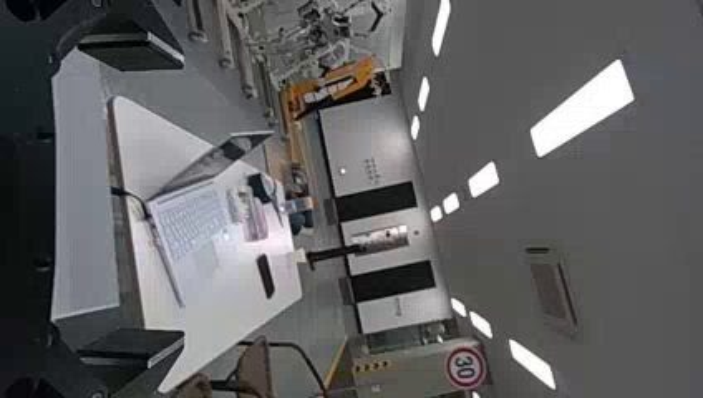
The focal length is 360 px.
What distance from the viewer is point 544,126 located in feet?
9.964

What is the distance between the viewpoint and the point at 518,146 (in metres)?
3.627

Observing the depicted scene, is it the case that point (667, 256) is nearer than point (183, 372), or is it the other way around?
point (183, 372)

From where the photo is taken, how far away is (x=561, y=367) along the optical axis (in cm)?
361.4

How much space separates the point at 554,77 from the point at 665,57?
101.2 centimetres

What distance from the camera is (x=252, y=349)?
1736mm

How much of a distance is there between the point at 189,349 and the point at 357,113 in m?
7.542

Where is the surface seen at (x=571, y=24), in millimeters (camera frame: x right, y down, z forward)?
(1506, -1220, 2500)

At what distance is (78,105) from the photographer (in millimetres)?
378

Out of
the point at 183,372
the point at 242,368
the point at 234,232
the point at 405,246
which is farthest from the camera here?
the point at 405,246

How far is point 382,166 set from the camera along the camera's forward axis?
792.9 cm

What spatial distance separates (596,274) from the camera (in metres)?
2.743

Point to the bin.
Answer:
(83, 199)

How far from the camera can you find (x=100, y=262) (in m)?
0.341

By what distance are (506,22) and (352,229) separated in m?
5.478

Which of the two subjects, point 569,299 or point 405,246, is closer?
point 569,299

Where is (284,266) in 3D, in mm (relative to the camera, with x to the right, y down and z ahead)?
(-319, 303, 1594)

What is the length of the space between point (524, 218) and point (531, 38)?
1770 millimetres
